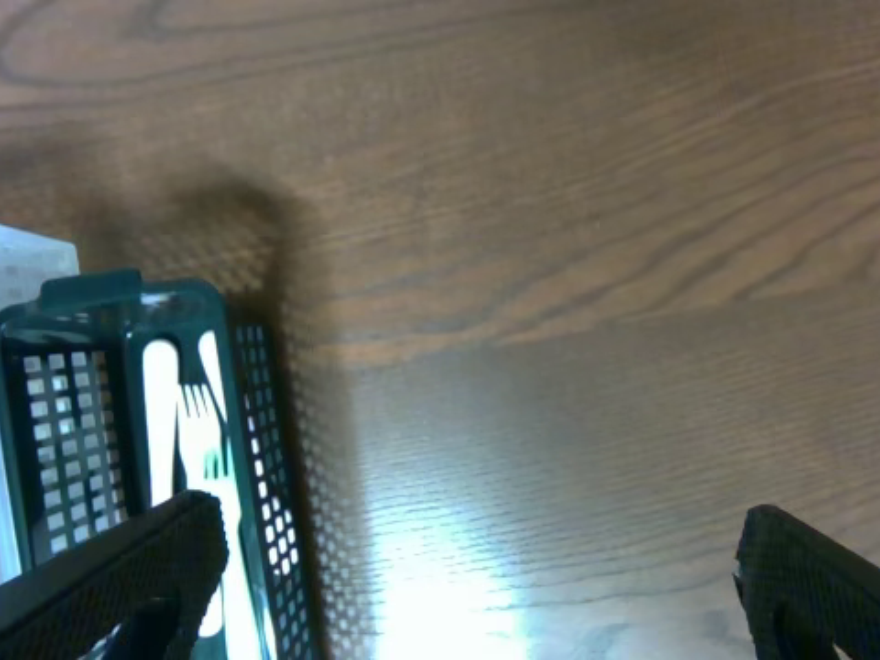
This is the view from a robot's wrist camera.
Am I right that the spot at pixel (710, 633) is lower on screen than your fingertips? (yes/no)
Yes.
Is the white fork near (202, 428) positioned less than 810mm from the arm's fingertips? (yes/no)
Yes
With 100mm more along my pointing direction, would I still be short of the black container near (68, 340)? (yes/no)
Yes
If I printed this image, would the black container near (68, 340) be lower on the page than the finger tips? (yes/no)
No.
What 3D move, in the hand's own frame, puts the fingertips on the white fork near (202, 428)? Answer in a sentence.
Using the gripper's own axes, the move from the fingertips to the white fork near (202, 428) is 174mm to the left, 142mm down and 240mm forward.
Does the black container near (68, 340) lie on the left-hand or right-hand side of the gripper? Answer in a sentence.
The answer is left.
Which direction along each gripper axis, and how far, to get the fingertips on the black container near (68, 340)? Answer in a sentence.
Move 237mm to the left, 77mm down and 233mm forward.
